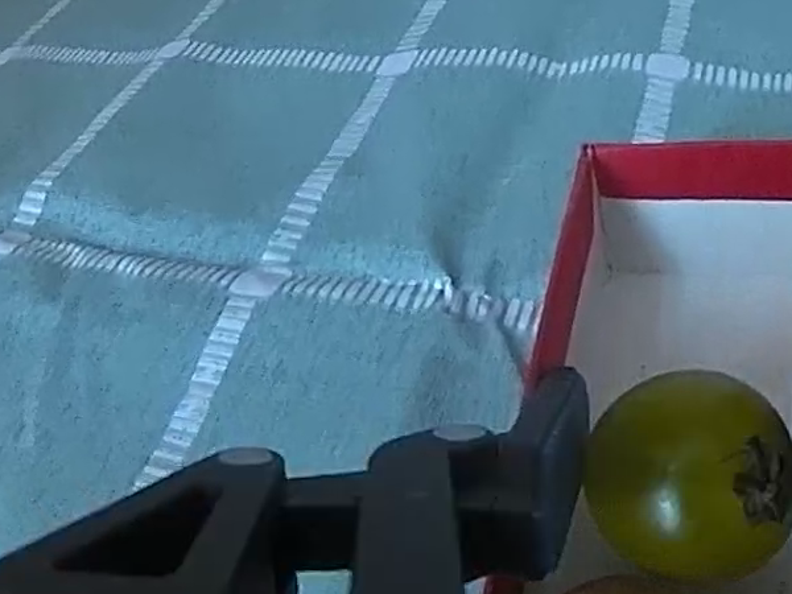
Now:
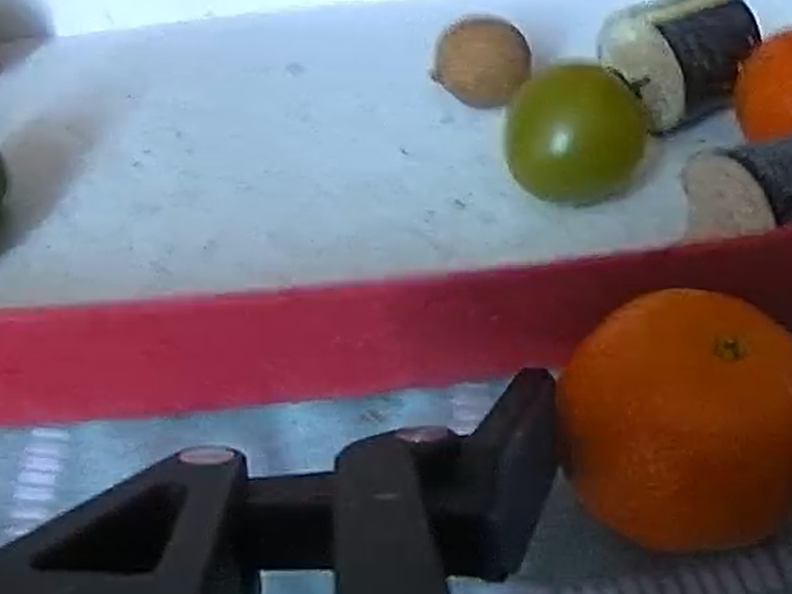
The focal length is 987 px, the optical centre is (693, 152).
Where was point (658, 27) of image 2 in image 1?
out of view
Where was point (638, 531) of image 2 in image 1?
out of view
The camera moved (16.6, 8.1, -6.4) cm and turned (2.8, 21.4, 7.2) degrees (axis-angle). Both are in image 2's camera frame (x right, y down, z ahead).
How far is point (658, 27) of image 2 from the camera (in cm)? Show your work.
In image 1: out of view, so can't triangulate
Estimated depth ~ 25.4 cm
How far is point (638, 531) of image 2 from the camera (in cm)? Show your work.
In image 1: out of view, so can't triangulate
Estimated depth ~ 13.6 cm
